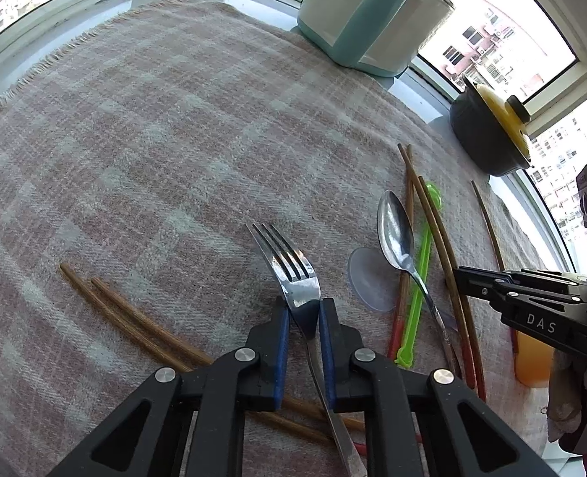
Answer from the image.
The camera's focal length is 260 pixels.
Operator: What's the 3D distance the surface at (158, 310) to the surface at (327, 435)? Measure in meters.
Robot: 0.105 m
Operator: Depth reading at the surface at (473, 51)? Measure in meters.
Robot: 2.060 m
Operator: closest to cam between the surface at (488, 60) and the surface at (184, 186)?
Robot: The surface at (184, 186)
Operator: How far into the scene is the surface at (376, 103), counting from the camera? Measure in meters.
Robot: 0.238 m
